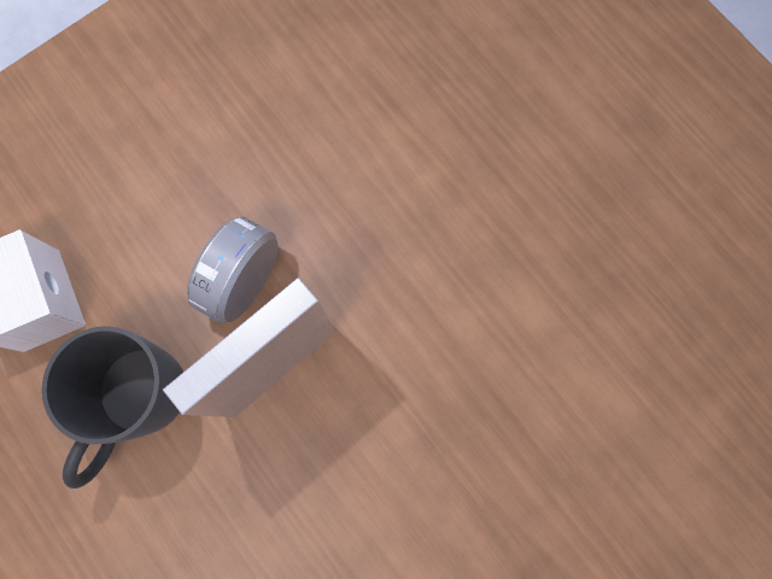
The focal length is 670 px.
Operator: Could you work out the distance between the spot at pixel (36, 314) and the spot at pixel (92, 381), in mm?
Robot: 71 mm
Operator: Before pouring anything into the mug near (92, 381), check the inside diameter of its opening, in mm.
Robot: 78 mm
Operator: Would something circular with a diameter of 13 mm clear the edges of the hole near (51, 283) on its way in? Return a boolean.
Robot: true
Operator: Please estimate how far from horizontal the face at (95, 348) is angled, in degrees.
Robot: 87 degrees
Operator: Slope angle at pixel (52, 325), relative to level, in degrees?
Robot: 90 degrees
